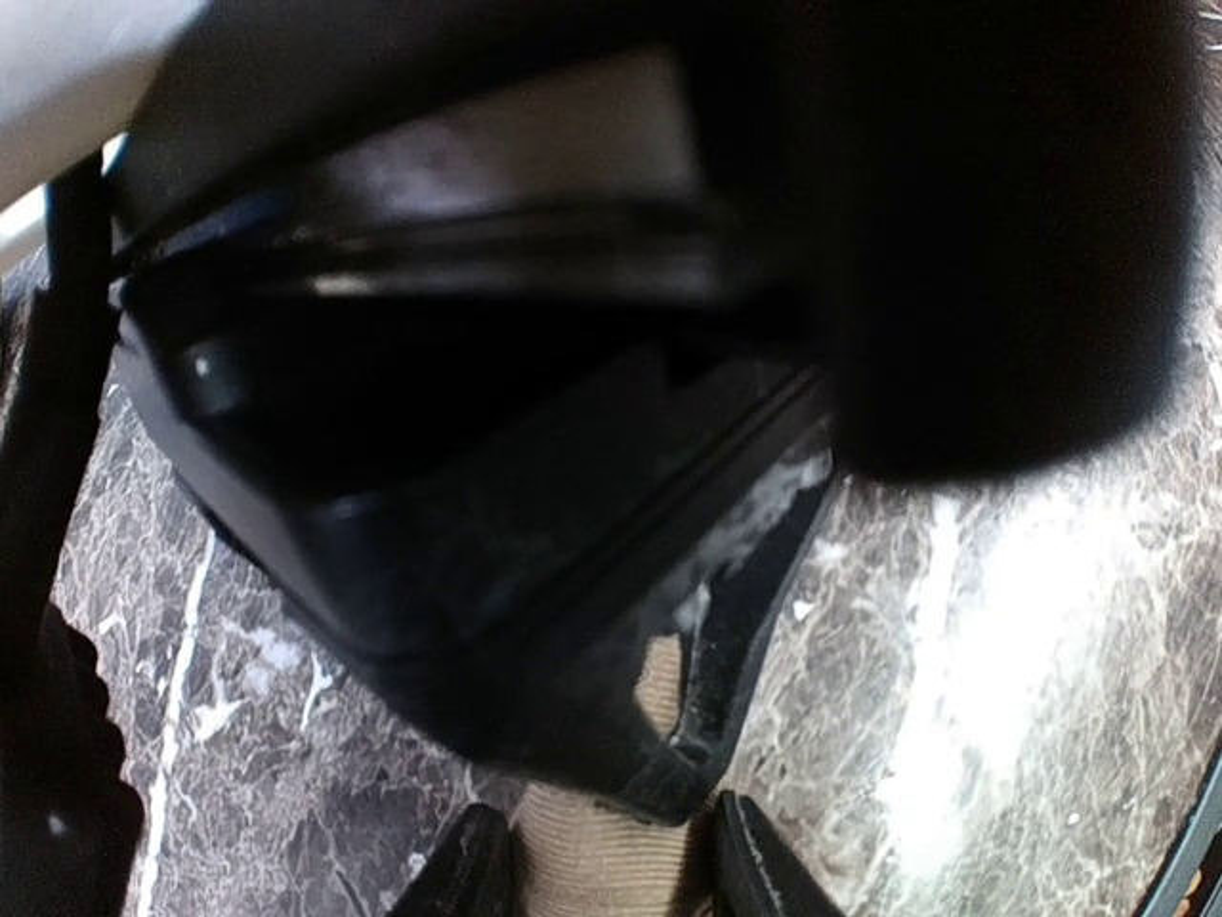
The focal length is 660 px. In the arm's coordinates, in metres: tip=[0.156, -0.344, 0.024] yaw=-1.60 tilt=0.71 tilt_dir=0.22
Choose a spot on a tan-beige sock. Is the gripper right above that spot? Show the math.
Tan-beige sock: at (596, 860)
Where the gripper would land: (611, 808)
Offset right in the picture ≈ 0.000 m
Offset up in the picture ≈ -0.005 m
Picture right, in the arm's axes = (cos(yaw), sin(yaw)) = (cos(-1.60), sin(-1.60)) = (-0.029, -1.000)
Picture up, in the arm's axes = (-sin(yaw), cos(yaw)) = (1.000, -0.029)
Move = offset right × picture right + offset up × picture up = 0.000 × (-0.029, -1.000) + (-0.005) × (1.000, -0.029) = (-0.005, 0.000) m
Target = tip + move = (0.156, -0.344) + (-0.005, 0.000) = (0.151, -0.344) m
Length of the move = √((-0.005)² + 0.000²) = 0.005 m
Lined up (within 0.02 m)? 0.005 < 0.02, so yes
